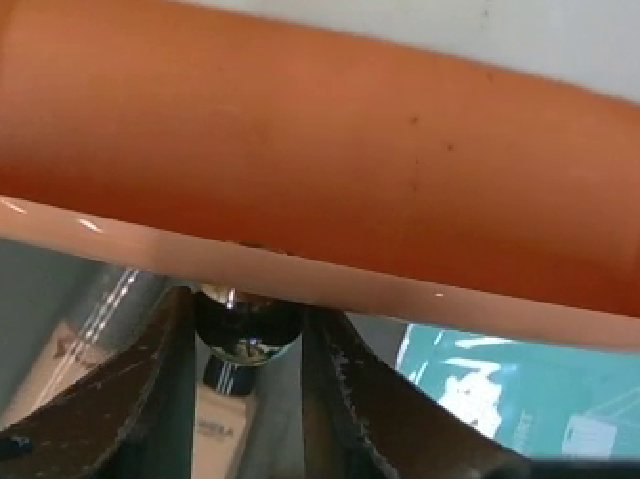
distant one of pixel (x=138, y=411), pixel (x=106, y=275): pixel (x=106, y=275)
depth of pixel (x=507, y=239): 0.165 m
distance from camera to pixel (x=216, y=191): 0.169 m
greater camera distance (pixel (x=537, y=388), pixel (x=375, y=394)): pixel (x=537, y=388)
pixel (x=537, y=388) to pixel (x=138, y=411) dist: 0.310 m
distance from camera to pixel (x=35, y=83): 0.176 m
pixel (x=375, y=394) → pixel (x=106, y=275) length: 0.274 m
